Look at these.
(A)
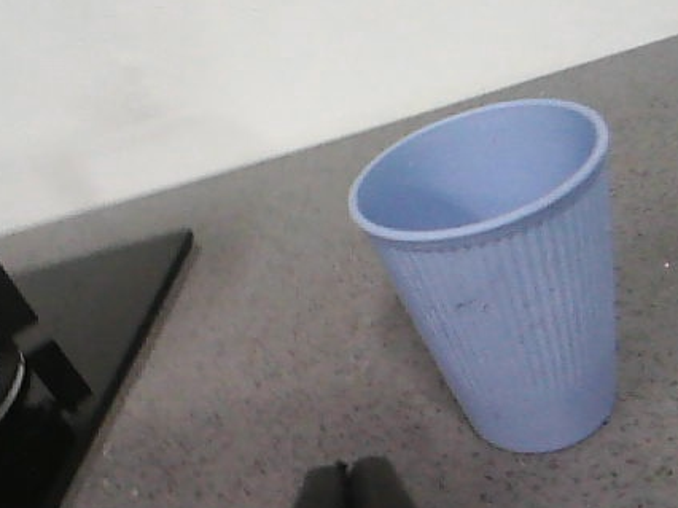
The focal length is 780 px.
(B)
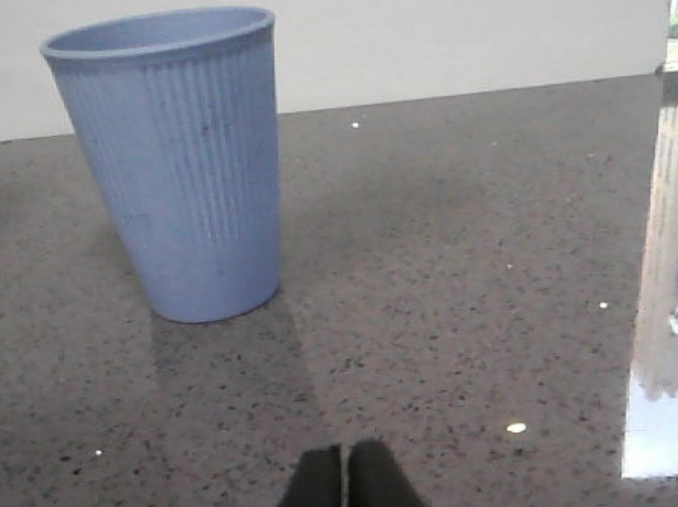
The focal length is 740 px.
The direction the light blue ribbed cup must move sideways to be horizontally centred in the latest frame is right.
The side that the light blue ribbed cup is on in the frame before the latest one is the right.
